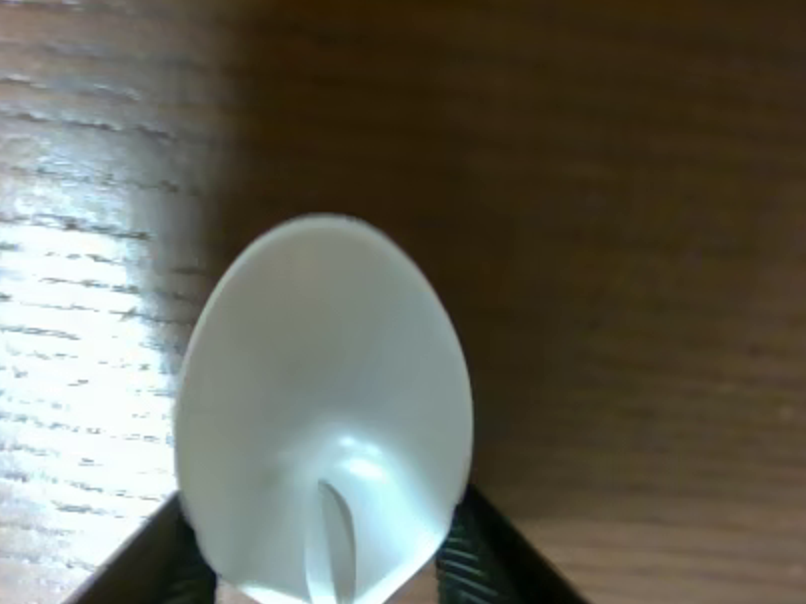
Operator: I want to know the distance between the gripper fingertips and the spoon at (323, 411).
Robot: 1.1 inches
